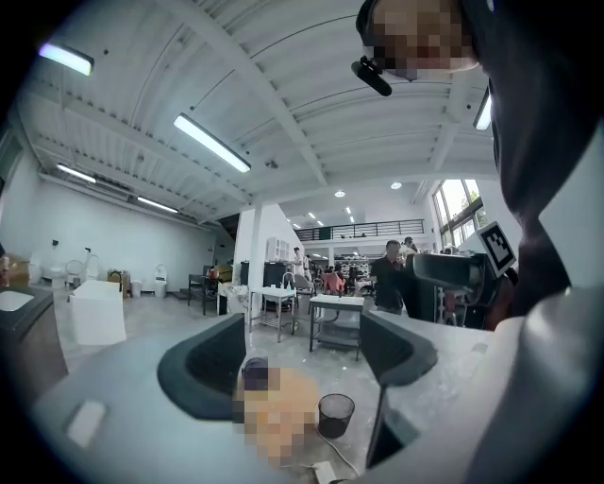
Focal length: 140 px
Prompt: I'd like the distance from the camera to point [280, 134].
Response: ~161.1 cm

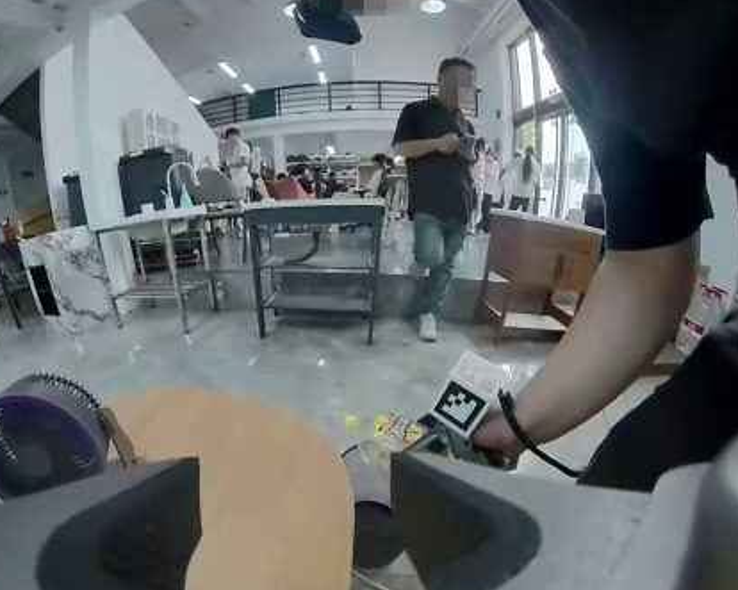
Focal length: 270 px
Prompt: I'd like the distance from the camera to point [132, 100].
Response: ~216.0 cm

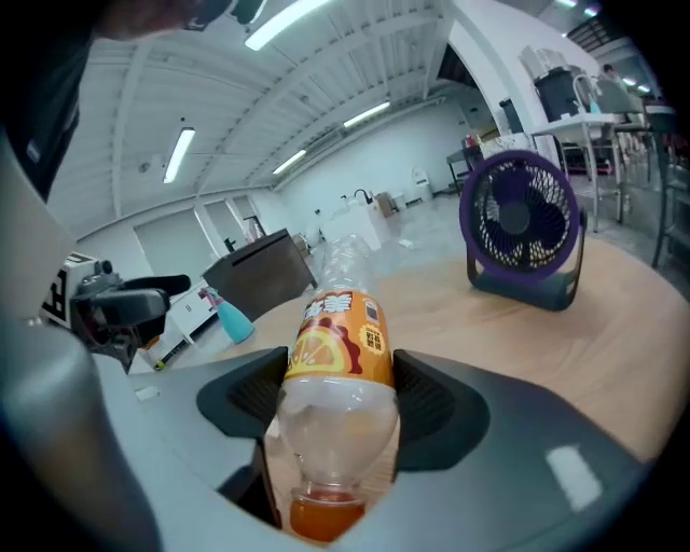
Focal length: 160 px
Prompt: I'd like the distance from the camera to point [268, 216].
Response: ~516.7 cm

